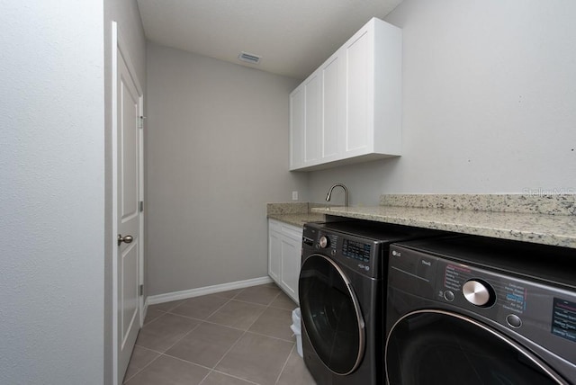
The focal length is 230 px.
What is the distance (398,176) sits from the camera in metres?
1.79

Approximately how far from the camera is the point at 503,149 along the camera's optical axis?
3.97 ft

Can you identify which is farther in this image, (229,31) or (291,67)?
(291,67)

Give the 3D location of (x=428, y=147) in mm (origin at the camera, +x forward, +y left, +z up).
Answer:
(1571, -973, 308)

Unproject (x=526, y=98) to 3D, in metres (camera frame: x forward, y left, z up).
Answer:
(1.12, -1.18, 0.46)

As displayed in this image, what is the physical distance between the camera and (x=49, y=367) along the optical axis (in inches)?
34.5

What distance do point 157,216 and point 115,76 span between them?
150 centimetres

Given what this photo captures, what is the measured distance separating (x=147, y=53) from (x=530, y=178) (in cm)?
310

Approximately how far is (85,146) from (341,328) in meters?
1.37

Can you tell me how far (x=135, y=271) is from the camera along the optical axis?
166cm

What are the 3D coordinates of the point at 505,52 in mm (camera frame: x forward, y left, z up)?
(1195, -1142, 735)

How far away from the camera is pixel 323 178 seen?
274 centimetres

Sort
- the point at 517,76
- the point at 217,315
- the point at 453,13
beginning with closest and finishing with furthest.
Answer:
1. the point at 517,76
2. the point at 453,13
3. the point at 217,315

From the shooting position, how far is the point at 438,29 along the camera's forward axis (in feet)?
4.95

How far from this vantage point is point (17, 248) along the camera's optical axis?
32.9 inches

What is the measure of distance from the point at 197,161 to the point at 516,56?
252cm

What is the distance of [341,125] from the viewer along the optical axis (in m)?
1.92

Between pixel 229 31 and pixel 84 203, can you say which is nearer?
pixel 84 203

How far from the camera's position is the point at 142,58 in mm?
2010

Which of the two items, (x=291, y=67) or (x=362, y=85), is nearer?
(x=362, y=85)

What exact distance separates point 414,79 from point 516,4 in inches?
22.5

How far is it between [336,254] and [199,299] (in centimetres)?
188

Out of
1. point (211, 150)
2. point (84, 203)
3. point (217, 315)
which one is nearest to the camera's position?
point (84, 203)
